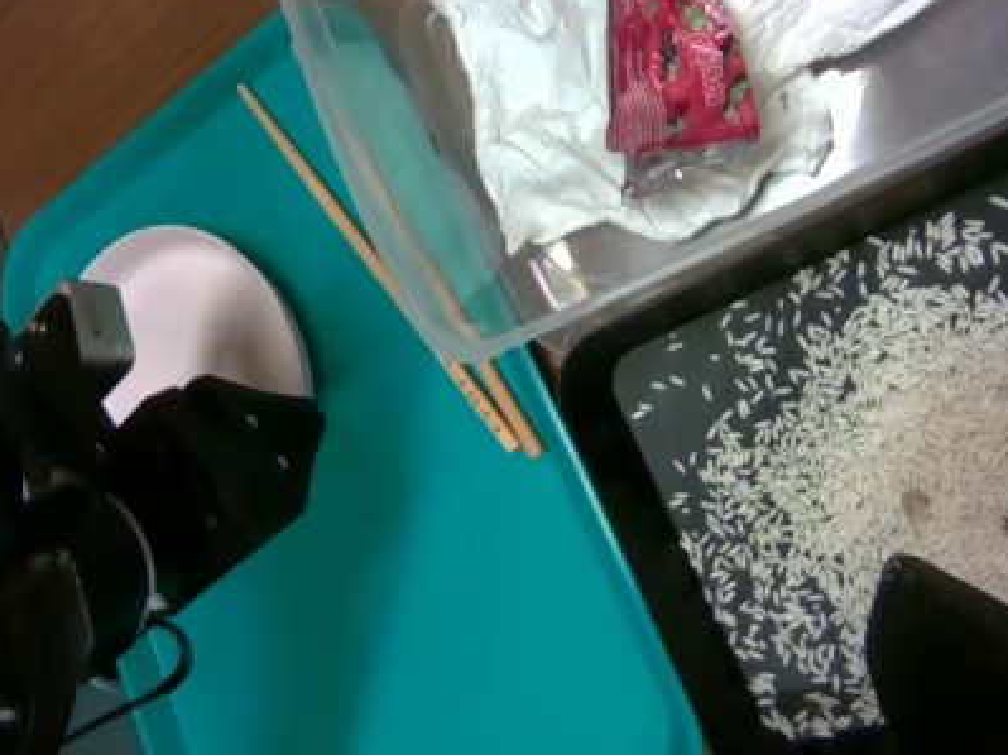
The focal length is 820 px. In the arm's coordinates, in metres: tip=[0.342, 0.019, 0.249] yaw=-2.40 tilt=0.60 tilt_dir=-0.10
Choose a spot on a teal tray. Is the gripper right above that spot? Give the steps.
Teal tray: at (433, 627)
Going straight down, the gripper lands at: (741, 392)
Error right in the image ≈ -0.137 m
Error up in the image ≈ -0.117 m
Image right, in the arm's axes = (cos(yaw), sin(yaw)) = (cos(-2.40), sin(-2.40)) = (-0.737, -0.675)
Image up, in the arm's axes = (-sin(yaw), cos(yaw)) = (0.675, -0.737)
Move = error right × image right + error up × image up = -0.137 × (-0.737, -0.675) + (-0.117) × (0.675, -0.737) = (0.022, 0.179) m
New position = tip + move = (0.342, 0.019) + (0.022, 0.179) = (0.364, 0.198) m
Length of the move = √(0.022² + 0.179²) = 0.180 m
Lined up (within 0.02 m)? 0.180 ≥ 0.02, so no
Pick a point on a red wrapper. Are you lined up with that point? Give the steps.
Red wrapper: at (678, 77)
Going straight down, the gripper lands at: (741, 392)
Error right in the image ≈ -0.016 m
Error up in the image ≈ 0.115 m
Image right, in the arm's axes = (cos(yaw), sin(yaw)) = (cos(-2.40), sin(-2.40)) = (-0.737, -0.675)
Image up, in the arm's axes = (-sin(yaw), cos(yaw)) = (0.675, -0.737)
Move = error right × image right + error up × image up = -0.016 × (-0.737, -0.675) + 0.115 × (0.675, -0.737) = (0.089, -0.074) m
New position = tip + move = (0.342, 0.019) + (0.089, -0.074) = (0.431, -0.055) m
Length of the move = √(0.089² + (-0.074)²) = 0.116 m
Lined up (within 0.02 m)? 0.116 ≥ 0.02, so no
